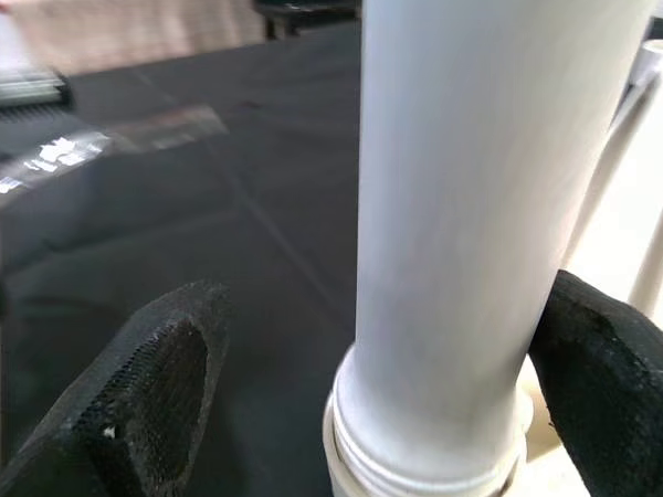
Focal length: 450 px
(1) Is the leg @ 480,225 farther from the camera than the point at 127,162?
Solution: nope
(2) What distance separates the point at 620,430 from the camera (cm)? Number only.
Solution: 6.7
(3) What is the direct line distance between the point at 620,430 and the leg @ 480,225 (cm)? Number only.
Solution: 3.8
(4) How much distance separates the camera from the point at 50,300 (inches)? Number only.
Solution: 9.8
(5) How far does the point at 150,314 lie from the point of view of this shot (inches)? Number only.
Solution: 3.1
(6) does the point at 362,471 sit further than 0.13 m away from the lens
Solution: nope
